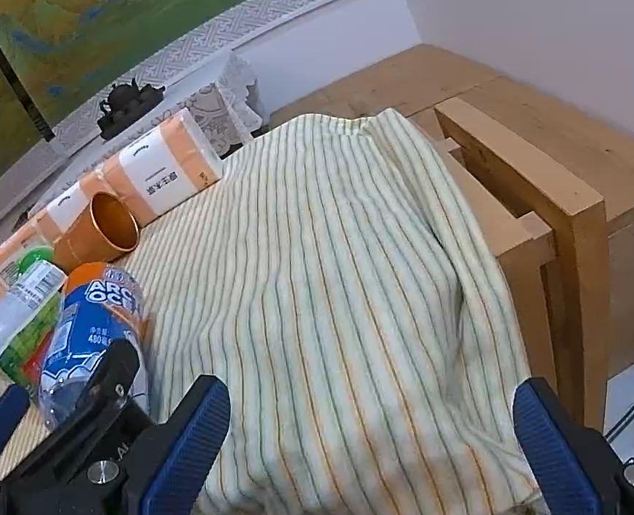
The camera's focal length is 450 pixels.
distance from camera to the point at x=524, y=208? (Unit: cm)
around 29.7 cm

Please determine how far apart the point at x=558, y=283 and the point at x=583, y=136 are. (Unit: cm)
around 64.2 cm

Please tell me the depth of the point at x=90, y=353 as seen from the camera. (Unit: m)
around 0.223 m

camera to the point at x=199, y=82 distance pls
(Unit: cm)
around 121.4 cm

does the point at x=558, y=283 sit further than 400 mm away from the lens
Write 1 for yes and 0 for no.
0

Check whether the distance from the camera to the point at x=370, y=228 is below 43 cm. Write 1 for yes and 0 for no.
1

